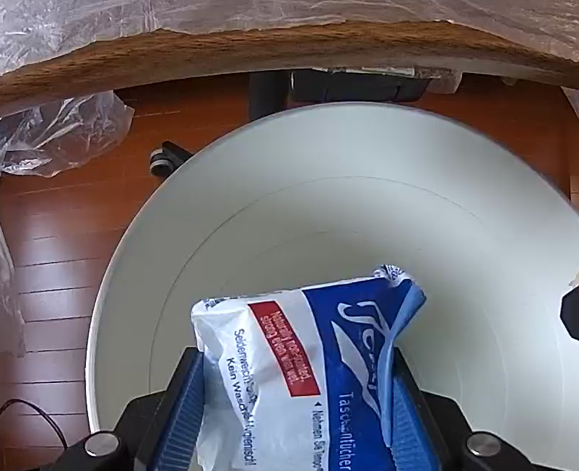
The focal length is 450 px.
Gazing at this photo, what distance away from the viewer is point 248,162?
0.229 meters

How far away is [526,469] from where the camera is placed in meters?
0.064

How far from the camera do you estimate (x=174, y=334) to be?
0.227m

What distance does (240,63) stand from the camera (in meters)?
0.119

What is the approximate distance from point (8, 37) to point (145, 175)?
983 millimetres

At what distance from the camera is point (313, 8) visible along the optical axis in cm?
12.0

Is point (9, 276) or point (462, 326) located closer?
point (462, 326)

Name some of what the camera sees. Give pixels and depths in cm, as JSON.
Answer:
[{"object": "round white bin", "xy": [510, 247], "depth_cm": 25.5}]

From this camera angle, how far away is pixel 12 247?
0.939 m

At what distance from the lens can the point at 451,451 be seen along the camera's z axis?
0.073 metres

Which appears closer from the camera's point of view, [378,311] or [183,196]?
[378,311]

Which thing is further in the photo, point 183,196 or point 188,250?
point 188,250

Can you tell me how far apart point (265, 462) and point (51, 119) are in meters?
0.549

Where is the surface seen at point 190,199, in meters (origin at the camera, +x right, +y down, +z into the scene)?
(-0.049, -0.018, 0.215)

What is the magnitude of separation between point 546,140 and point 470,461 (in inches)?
54.91

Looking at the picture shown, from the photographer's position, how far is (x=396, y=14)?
0.123 meters

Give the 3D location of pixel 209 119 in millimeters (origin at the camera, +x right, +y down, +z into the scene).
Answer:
(-209, -304, 1121)

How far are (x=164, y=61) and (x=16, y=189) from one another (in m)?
1.126
